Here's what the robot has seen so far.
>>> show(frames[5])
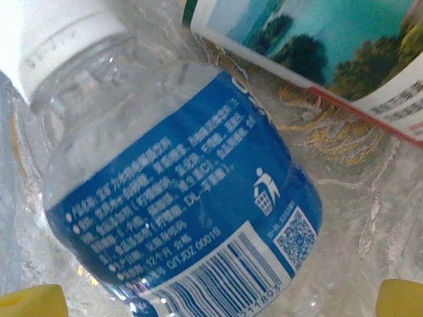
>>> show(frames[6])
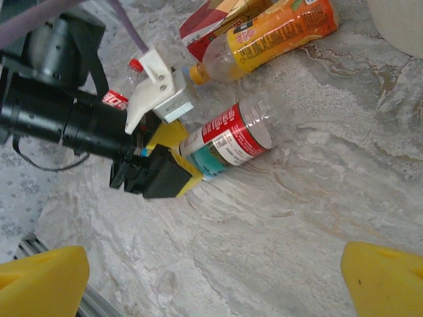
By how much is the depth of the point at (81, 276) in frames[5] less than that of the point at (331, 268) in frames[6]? 3.9 inches
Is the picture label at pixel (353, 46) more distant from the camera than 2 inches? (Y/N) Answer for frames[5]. Y
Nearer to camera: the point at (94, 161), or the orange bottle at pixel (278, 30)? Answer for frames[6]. the orange bottle at pixel (278, 30)
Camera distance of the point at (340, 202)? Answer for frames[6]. 9.7 inches
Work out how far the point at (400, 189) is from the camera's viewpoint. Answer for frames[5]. 5.4 inches
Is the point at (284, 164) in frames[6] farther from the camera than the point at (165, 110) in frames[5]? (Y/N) Y
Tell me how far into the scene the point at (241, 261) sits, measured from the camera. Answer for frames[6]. 11.3 inches
